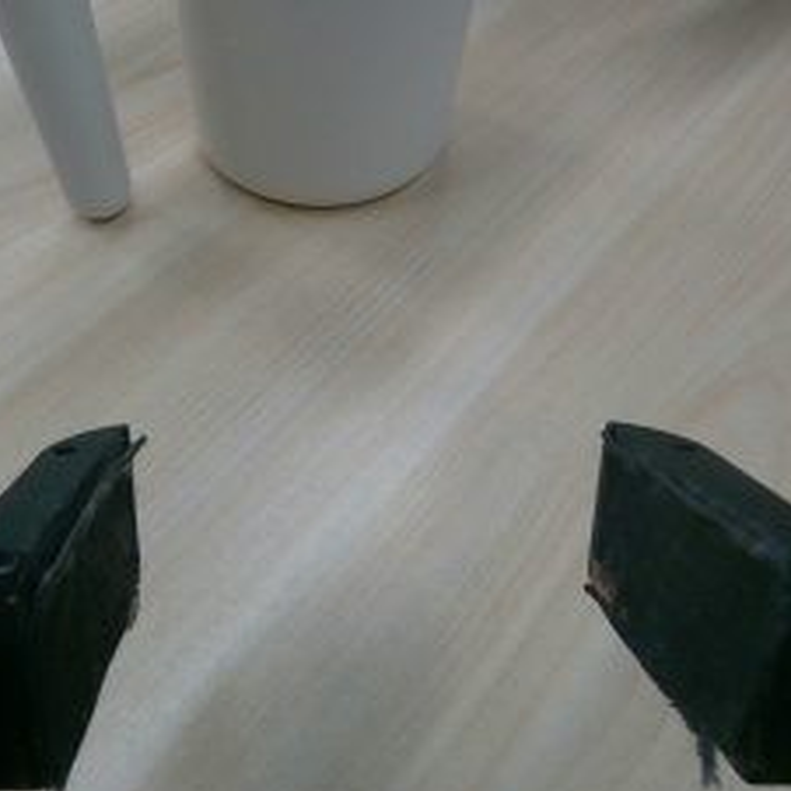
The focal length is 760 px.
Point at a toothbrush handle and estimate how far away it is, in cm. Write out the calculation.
Location: (64, 106)
Opposite edges: (32, 117), (107, 87)
Size in pixels = sqrt((107 - 32)^2 + (117 - 87)^2) = 81 px
True size ≈ 1.9 cm
Distance = focal length * true size / size in pixels = 760 * 1.9 / 81 = 17.8 cm
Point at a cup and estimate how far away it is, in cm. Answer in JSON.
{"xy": [323, 85], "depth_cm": 17.1}
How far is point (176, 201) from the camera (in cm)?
20.5
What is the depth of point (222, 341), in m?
0.176
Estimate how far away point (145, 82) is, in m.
0.238
